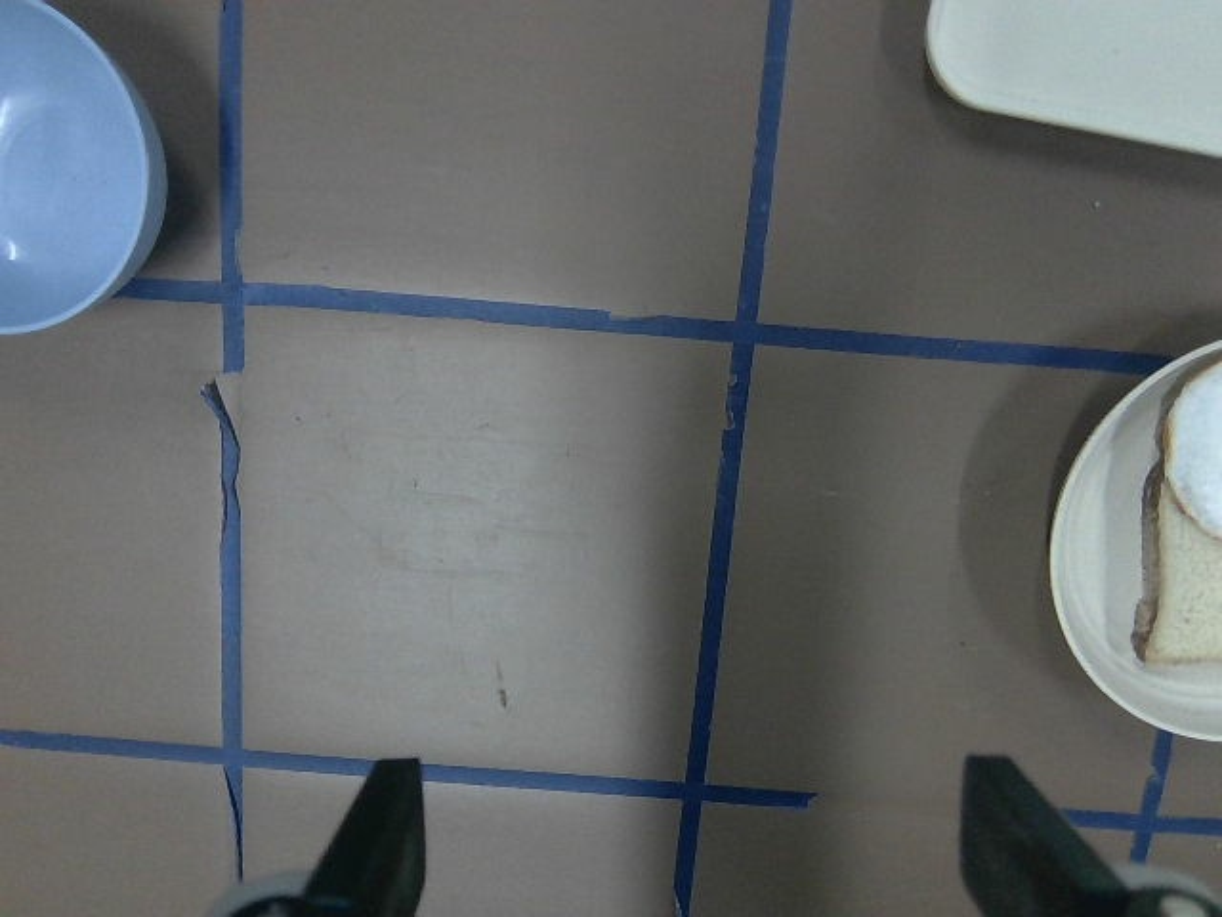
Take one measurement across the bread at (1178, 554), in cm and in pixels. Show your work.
Real span ~ 13.1 cm
Opposite edges: (1178, 398), (1178, 663)
Span in pixels = 663 - 398 = 265 px
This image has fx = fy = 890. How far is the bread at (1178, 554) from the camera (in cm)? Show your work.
Depth = focal length * real span / span in pixels = 890 * 13.1 / 265 = 44.0 cm
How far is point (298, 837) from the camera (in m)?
0.467
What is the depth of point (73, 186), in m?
0.397
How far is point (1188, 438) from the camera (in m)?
0.401
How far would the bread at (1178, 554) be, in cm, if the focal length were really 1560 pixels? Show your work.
Depth = focal length * real span / span in pixels = 1560 * 13.1 / 265 = 77.1 cm
